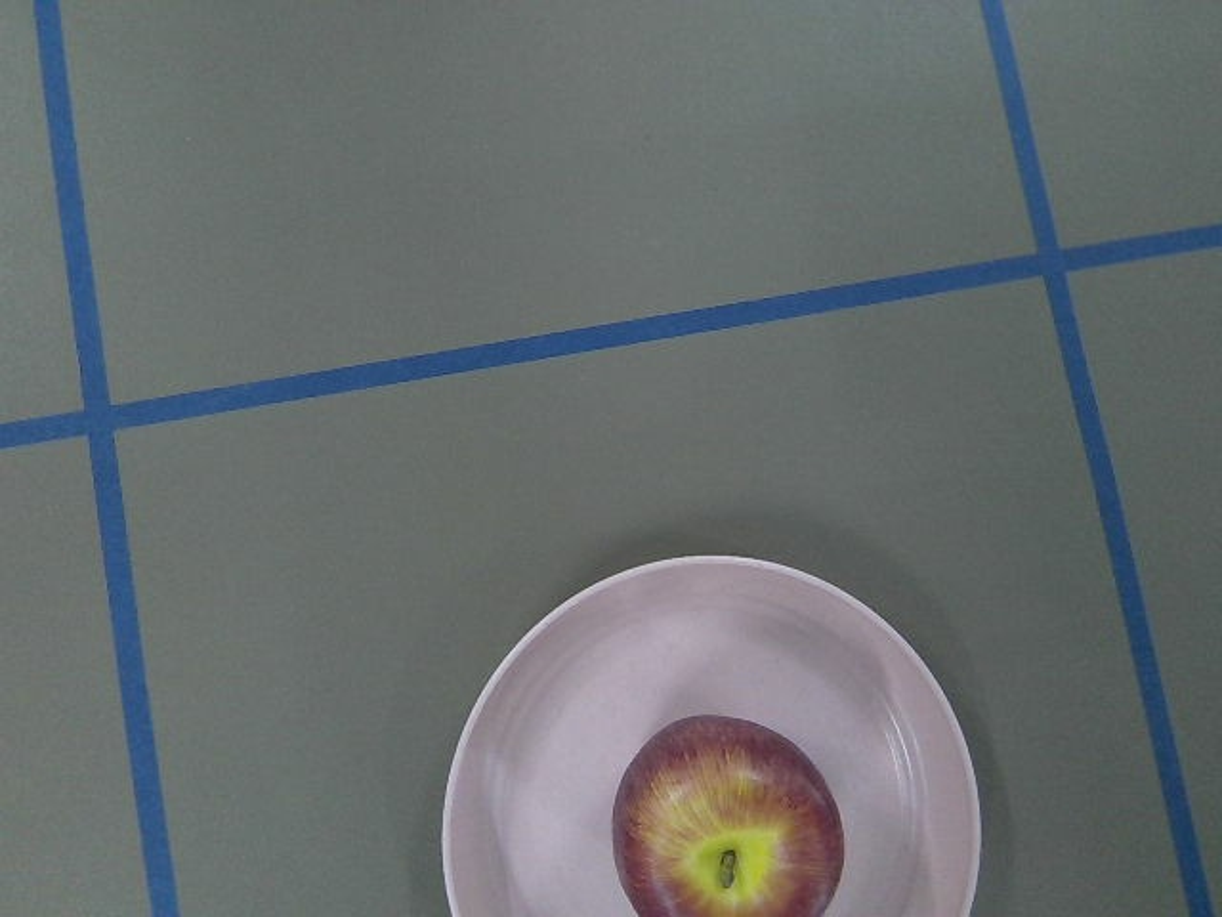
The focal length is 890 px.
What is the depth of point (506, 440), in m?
0.363
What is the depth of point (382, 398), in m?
0.362
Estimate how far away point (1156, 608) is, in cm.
37.2
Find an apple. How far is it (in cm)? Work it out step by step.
Location: (726, 820)
Endpoints: (613, 816), (839, 816)
Apparent size = 839 - 613 = 226 px
True size ≈ 7.4 cm
Depth = focal length · true size / apparent size = 890 · 7.4 / 226 = 29.1 cm
